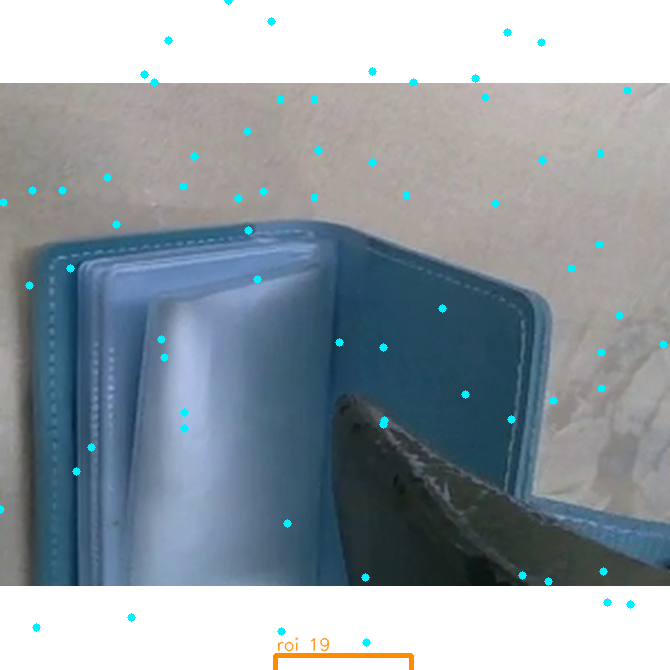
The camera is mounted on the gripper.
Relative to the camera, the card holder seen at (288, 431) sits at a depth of 8 inches.
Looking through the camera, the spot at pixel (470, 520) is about 4 inches away.
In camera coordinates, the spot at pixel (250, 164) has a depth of 8 inches.
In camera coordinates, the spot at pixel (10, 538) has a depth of 8 inches.
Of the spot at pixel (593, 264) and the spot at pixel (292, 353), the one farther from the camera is the spot at pixel (593, 264).
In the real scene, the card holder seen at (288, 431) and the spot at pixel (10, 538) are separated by 3 inches, point to point.
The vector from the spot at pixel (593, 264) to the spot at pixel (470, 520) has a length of 9 inches.
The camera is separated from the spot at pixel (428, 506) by 4 inches.
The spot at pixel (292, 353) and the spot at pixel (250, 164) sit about 2 inches from each other.
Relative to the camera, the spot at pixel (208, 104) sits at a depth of 8 inches.
